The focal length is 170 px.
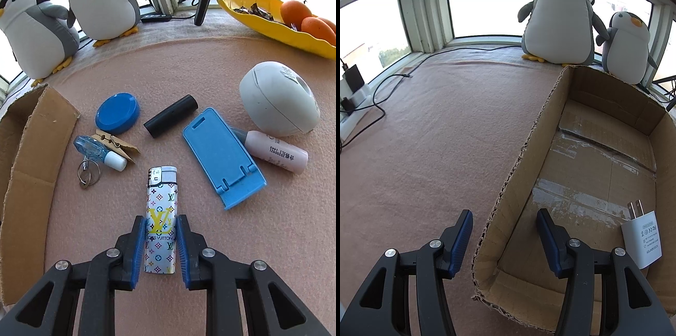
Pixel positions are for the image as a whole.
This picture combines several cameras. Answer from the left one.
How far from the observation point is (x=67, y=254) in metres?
0.136

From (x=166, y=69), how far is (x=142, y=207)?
16.4 centimetres

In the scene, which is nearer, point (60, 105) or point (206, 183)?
point (206, 183)

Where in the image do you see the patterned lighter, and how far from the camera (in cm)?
(161,219), 11.7 cm

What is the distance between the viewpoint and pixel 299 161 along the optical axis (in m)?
0.100

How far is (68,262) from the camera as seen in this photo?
6.3cm

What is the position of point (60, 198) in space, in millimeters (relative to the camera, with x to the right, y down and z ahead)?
(-120, 33, 160)

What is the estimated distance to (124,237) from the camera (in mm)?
91

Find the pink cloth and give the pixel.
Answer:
(283, 233)

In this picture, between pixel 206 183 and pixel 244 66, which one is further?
pixel 244 66

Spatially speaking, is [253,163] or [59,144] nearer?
[253,163]

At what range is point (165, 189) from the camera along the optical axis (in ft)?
0.410

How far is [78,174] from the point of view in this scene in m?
0.153

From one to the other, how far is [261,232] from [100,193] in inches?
5.64

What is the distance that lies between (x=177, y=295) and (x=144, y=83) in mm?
220

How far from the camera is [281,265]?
94 millimetres

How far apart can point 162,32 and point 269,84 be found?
0.251m

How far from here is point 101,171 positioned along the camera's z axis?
6.22 inches

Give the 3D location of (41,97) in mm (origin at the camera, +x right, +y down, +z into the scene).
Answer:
(-129, -75, 129)
